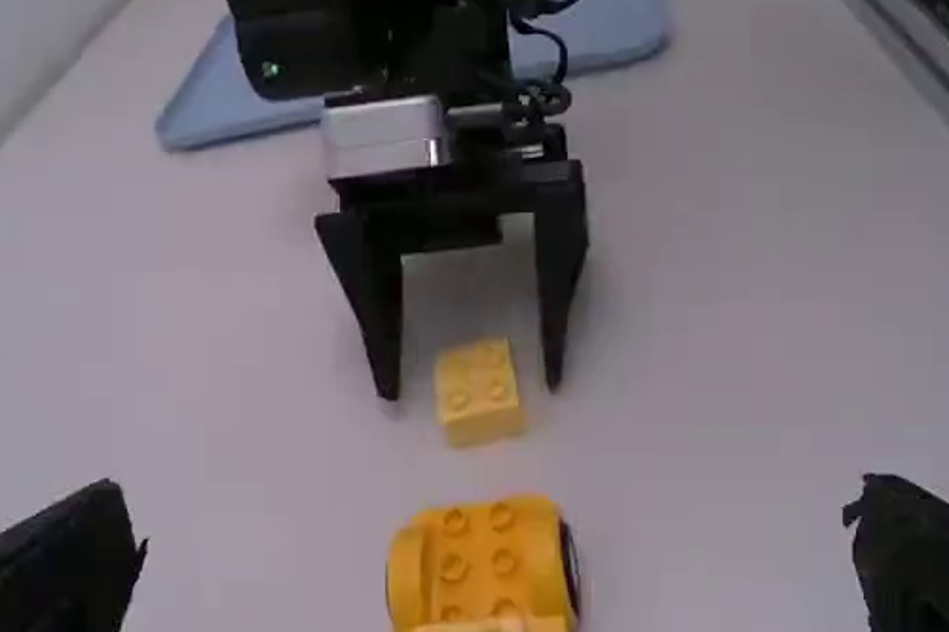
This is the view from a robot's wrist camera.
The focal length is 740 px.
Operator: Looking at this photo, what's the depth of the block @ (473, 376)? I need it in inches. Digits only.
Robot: 11.7
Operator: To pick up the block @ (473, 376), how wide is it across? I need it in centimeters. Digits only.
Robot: 3.1
